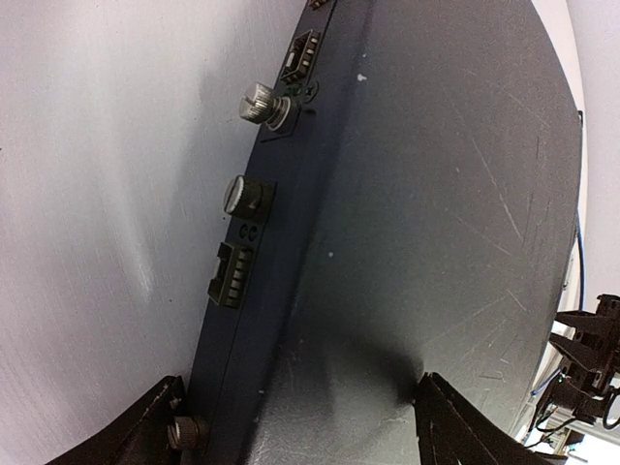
### Could you check if the spot at pixel [115, 59] is closer to the camera than 0.06 m? (Y/N)
N

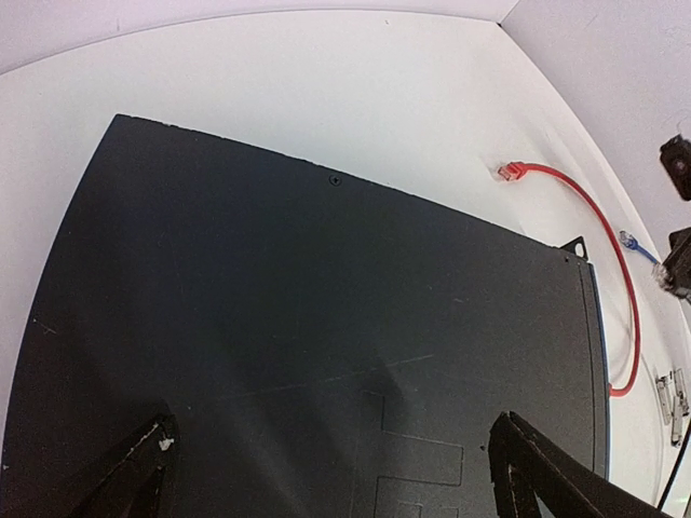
### Could you check if the spot at pixel [421, 271] is closer to the camera than 0.071 m? (Y/N)
N

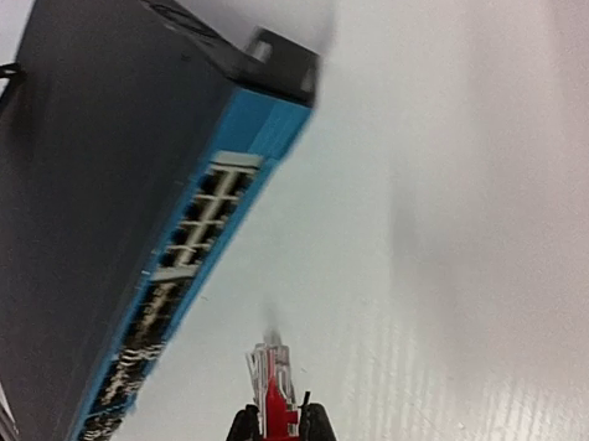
### Could you check if the spot at pixel [455, 166] is closer to the camera than 0.09 m? (Y/N)
N

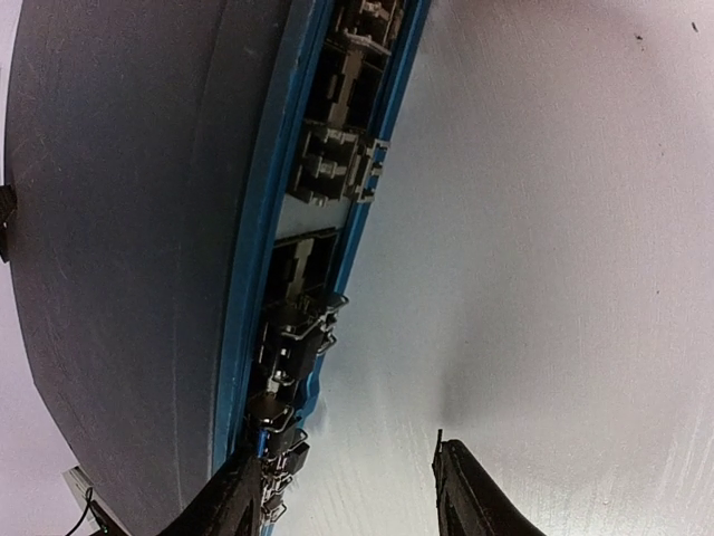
### Could you check if the spot at pixel [201, 458] is closer to the camera than 0.2 m? (Y/N)
Y

